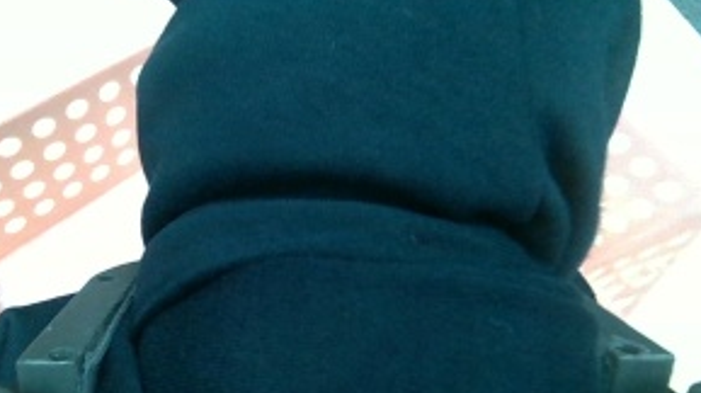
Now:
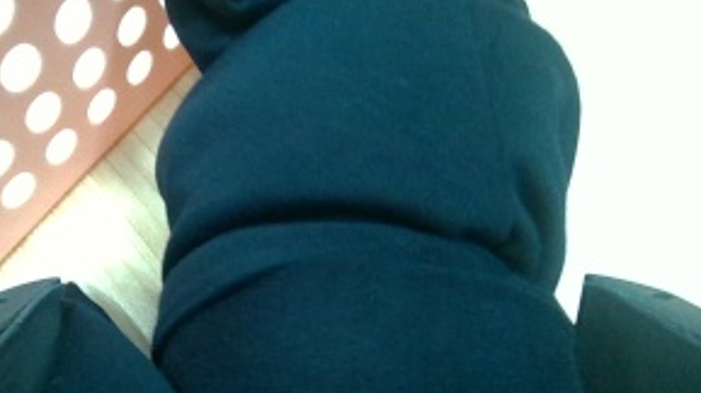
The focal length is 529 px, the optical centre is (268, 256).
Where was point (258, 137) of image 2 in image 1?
moved
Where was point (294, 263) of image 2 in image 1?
moved
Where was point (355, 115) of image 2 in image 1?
moved
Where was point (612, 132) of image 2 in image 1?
out of view
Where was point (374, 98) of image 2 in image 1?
moved
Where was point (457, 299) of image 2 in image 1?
on the gripper
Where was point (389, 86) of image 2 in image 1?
moved
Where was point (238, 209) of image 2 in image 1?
on the gripper
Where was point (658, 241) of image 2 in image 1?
out of view
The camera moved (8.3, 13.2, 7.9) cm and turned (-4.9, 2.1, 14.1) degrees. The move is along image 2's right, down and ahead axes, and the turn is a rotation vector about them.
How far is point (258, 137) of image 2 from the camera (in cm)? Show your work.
Same point in image 1: it moved, so can't triangulate
Depth ≈ 7.5 cm
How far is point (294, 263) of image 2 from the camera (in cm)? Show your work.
Same point in image 1: it moved, so can't triangulate
Depth ≈ 6.3 cm
